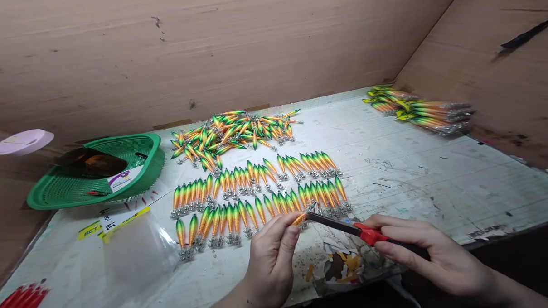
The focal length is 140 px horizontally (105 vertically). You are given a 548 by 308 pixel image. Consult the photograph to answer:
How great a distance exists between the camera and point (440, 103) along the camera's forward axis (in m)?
0.40

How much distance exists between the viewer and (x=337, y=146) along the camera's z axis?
435 millimetres

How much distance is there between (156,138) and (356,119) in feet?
2.15

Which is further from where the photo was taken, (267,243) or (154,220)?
(154,220)

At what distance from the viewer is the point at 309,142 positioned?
45.1 cm

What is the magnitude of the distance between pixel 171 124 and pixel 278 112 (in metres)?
0.37

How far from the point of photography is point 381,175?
36.6 cm

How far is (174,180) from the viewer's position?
409 mm

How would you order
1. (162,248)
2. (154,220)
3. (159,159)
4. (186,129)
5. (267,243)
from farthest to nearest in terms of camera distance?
(186,129), (159,159), (154,220), (162,248), (267,243)

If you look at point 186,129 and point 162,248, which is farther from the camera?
point 186,129

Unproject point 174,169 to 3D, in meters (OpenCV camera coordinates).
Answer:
(-0.307, 0.063, 0.435)

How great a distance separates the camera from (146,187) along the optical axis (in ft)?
1.26

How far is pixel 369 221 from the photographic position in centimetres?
20.4

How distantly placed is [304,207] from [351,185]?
136mm

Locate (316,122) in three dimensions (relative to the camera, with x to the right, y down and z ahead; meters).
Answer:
(0.150, -0.152, 0.510)

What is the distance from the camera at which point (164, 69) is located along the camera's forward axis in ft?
1.02

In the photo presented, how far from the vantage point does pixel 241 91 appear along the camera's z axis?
0.42m

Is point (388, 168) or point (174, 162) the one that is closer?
point (388, 168)

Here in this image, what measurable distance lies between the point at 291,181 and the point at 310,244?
0.17 meters

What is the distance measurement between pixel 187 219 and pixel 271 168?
25.5 cm

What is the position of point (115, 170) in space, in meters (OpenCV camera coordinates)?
(-0.509, 0.072, 0.446)

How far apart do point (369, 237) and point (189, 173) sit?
43.9 centimetres

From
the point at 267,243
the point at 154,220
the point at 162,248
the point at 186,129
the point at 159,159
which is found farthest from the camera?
the point at 186,129
